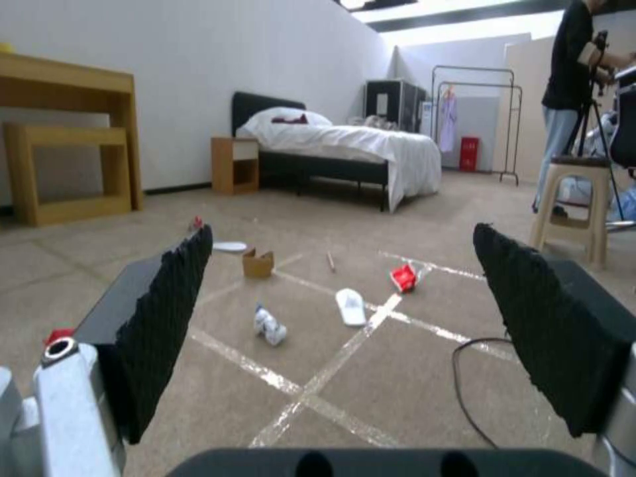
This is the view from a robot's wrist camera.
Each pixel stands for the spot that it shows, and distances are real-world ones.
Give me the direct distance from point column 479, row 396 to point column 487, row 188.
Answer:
Around 13 ft.
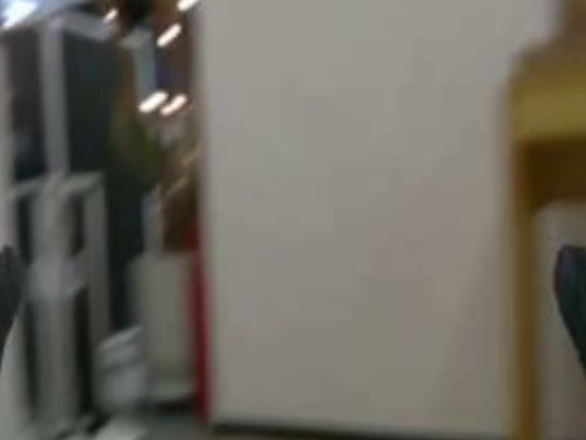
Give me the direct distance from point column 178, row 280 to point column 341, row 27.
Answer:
Around 3 ft.
